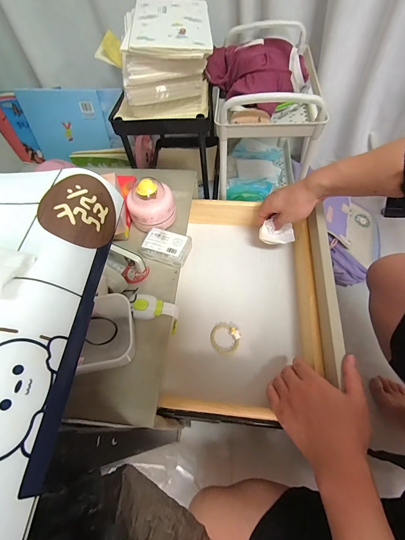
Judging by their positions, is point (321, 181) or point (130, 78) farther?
point (130, 78)

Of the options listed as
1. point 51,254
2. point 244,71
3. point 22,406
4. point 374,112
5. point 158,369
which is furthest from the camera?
point 374,112

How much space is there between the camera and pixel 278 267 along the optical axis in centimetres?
59.0

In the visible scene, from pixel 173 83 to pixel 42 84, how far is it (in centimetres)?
54.9

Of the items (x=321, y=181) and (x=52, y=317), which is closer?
(x=52, y=317)

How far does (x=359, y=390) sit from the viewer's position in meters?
0.352

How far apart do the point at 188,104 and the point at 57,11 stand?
1.581 ft

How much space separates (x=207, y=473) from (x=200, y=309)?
61.3 cm

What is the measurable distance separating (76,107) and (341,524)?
0.930 meters

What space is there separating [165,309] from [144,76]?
411 mm

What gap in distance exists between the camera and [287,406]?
0.372 meters

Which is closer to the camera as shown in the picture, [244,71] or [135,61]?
[135,61]

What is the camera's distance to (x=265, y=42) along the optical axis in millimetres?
575

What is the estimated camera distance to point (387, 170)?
1.209ft

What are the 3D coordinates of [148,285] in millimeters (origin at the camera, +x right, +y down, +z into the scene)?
(-89, 26, 445)

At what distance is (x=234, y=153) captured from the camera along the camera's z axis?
2.795ft

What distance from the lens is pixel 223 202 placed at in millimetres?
607

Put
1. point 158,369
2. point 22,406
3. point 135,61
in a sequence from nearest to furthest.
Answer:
point 22,406 → point 158,369 → point 135,61

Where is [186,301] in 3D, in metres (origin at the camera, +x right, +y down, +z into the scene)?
(-0.035, 0.067, 0.573)

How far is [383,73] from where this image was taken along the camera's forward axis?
2.563ft

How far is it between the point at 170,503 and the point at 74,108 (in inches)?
33.04

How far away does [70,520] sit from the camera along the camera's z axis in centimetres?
17.0

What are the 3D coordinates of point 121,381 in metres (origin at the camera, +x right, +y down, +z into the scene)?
(-0.110, 0.150, 0.366)
